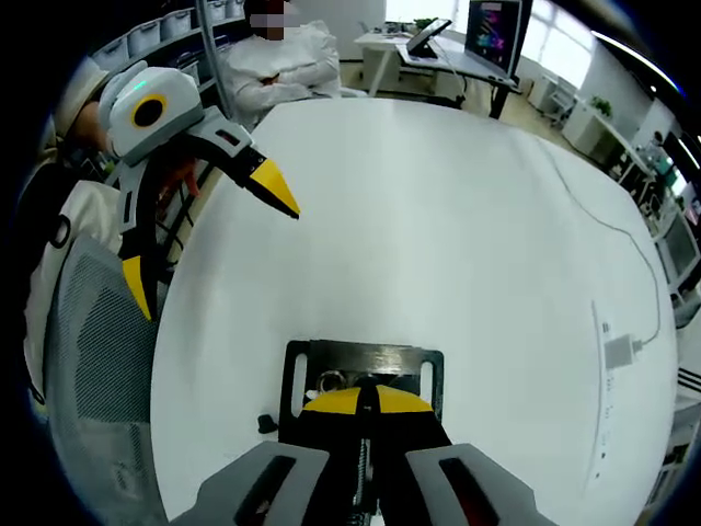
[request] Please report the distance between the lens and the surface at column 479, row 132. No need to be exact. Spell it out.
[reply] thirty-six centimetres
[request] From the camera, how far is the surface at column 388, row 302? No need to be exact. Spell it out.
[reply] twenty-one centimetres
[request] the depth at the surface at column 410, row 109? No need to be exact. Spell it out.
[reply] thirty-nine centimetres
[request] What distance separates the surface at column 513, row 425 from the camera? No need to be exact. Spell it out.
[reply] sixteen centimetres
[request] Please give distance of the surface at column 388, row 302 from the surface at column 446, row 171. No need to be exact. Spell it out.
[reply] twenty-two centimetres
